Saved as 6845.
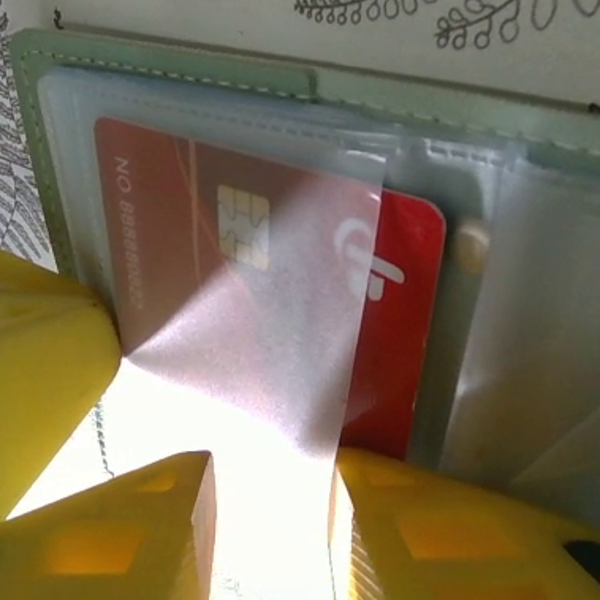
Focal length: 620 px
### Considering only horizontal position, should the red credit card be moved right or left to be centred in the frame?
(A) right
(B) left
(B)

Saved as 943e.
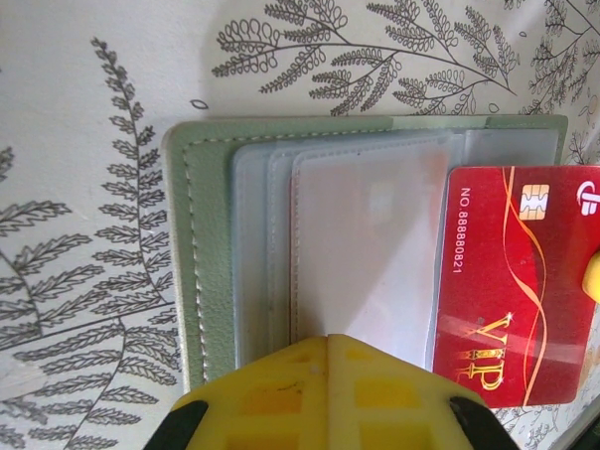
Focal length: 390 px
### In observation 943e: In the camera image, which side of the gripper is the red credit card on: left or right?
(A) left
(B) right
(B)

